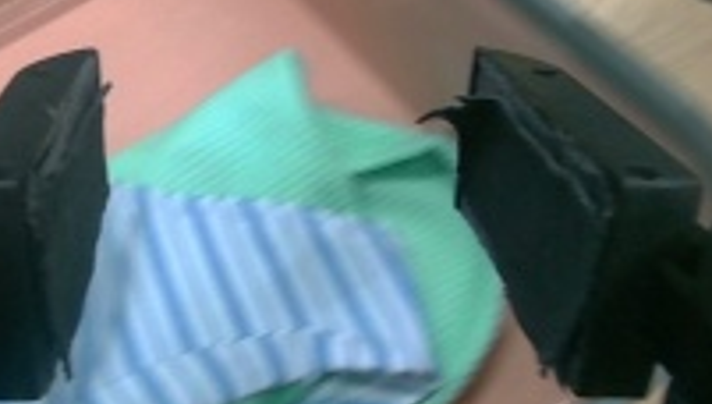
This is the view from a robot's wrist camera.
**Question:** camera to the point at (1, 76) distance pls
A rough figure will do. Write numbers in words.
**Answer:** two hundred eighty-eight millimetres

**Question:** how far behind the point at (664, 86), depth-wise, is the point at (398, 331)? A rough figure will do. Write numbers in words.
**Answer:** thirty-seven millimetres

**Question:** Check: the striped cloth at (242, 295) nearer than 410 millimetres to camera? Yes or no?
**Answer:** yes

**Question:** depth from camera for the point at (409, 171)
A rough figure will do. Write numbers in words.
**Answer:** two hundred fifty-nine millimetres

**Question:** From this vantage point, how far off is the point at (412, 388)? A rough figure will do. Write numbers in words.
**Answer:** two hundred twenty-one millimetres

